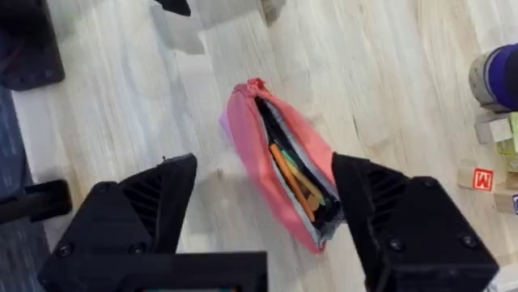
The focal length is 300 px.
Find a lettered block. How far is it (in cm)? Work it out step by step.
Position in the image: (483, 178)
Edge pixels: (473, 189), (477, 167)
Apparent size = sqrt((477 - 473)^2 + (189 - 167)^2) = 22 px
Real size: about 3.2 cm
Depth = focal length * real size / apparent size = 300 * 3.2 / 22 = 43.6 cm
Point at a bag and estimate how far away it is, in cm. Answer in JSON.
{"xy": [247, 134], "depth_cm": 34.6}
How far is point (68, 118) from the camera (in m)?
0.400
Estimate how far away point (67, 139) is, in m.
0.399
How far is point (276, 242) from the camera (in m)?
0.419
